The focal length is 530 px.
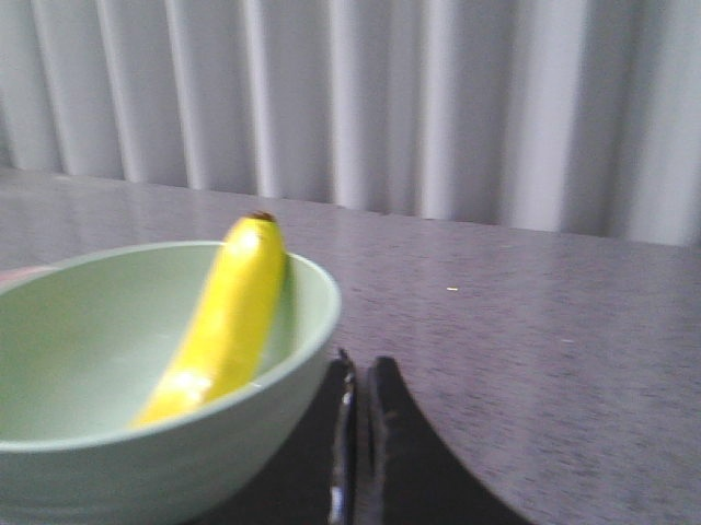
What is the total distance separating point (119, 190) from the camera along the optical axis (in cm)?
86.6

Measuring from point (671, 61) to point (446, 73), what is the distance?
22.9 centimetres

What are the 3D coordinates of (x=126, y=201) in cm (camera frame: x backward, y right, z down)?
(-80.8, -34.2, -7.4)

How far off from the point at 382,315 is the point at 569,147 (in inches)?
12.22

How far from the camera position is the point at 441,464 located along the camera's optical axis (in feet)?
0.247

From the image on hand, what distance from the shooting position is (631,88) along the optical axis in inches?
22.81

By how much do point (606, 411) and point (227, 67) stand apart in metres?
0.640

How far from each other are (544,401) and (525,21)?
0.432 metres

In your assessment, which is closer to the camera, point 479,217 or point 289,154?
point 479,217

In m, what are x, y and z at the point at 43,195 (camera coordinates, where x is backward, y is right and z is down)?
(-0.855, -0.492, -0.088)

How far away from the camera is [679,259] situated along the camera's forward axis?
557 millimetres

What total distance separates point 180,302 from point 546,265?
0.370 meters

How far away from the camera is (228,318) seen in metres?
0.287

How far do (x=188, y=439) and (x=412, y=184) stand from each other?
1.875 feet

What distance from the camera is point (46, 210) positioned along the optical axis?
774mm

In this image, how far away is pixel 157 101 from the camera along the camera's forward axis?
816 mm

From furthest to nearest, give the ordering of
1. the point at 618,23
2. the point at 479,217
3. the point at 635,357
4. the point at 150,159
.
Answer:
the point at 150,159
the point at 479,217
the point at 618,23
the point at 635,357

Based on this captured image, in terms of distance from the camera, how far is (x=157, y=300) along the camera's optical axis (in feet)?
1.121

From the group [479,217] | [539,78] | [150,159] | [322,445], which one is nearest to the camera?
[322,445]

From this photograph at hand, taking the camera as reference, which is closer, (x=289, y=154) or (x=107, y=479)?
(x=107, y=479)

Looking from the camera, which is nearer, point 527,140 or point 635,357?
point 635,357

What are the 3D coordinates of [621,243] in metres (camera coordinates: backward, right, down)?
(-0.604, 0.298, -0.009)

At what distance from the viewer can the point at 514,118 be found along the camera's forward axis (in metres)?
0.634
